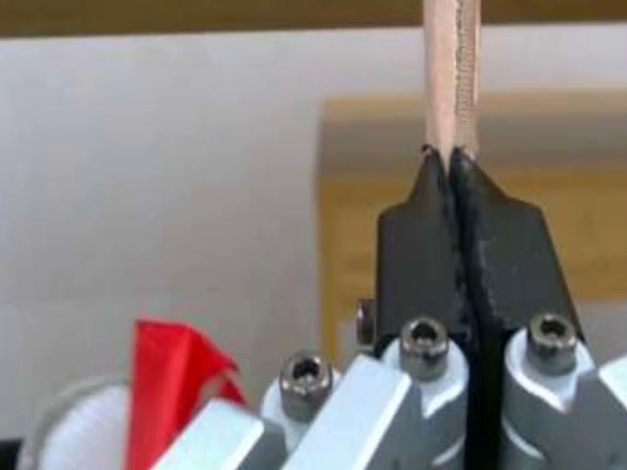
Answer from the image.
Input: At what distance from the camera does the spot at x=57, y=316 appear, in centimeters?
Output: It's about 101.1 cm away.
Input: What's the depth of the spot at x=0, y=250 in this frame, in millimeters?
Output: Roughly 983 mm.
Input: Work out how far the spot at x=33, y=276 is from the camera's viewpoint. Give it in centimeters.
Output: 99.3 cm.
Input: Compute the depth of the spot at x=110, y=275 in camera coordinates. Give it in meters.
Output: Somewhere near 0.990 m.
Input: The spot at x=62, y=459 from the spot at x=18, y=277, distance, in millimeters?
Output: It comes to 815 mm.
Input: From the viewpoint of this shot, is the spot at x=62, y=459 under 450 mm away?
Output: yes
